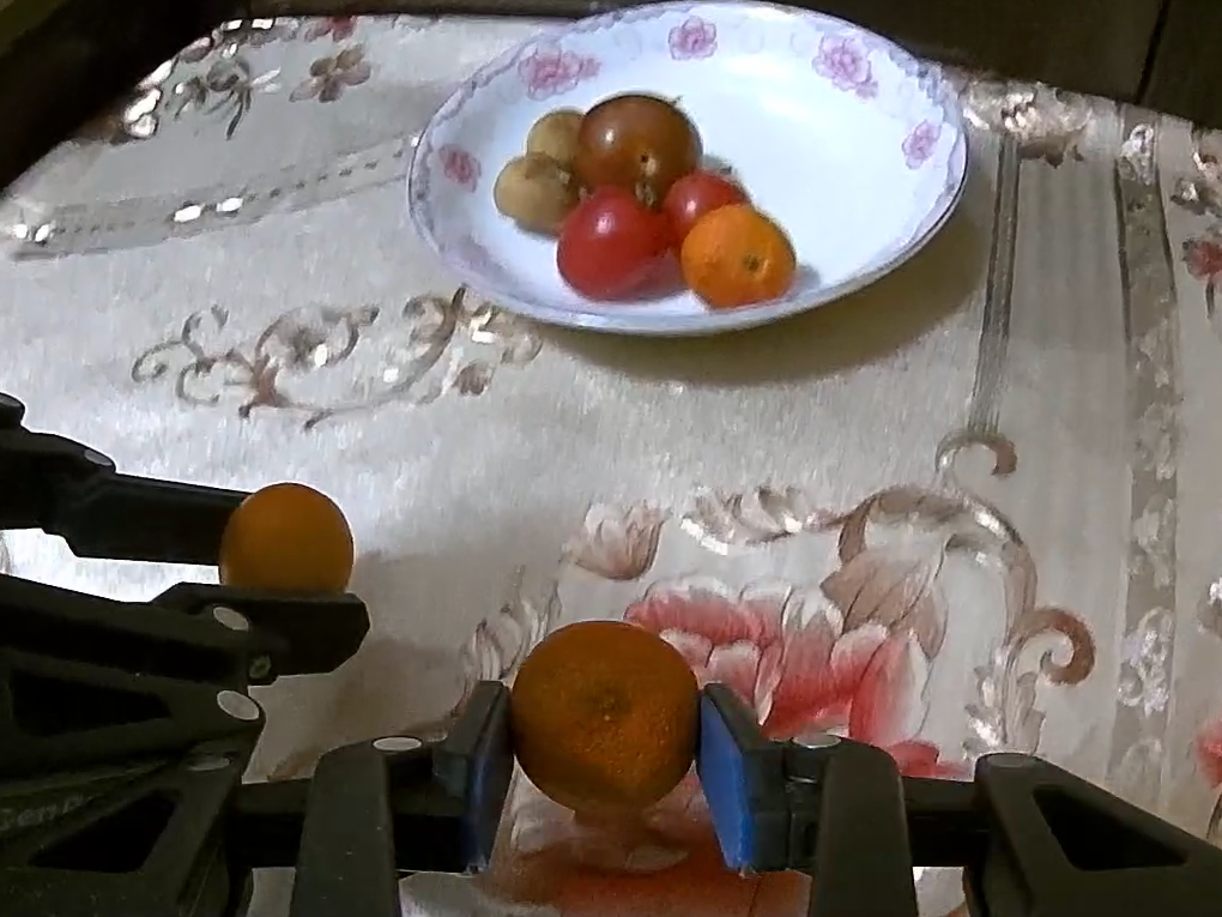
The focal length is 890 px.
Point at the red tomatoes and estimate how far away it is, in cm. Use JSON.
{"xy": [613, 241], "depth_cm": 24.6}
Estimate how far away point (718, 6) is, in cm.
31.2
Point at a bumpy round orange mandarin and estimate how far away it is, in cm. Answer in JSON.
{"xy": [604, 712], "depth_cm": 13.0}
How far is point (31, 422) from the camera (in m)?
0.279
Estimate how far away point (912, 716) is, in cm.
19.0
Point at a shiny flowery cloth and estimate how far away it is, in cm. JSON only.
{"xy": [847, 423], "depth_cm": 23.8}
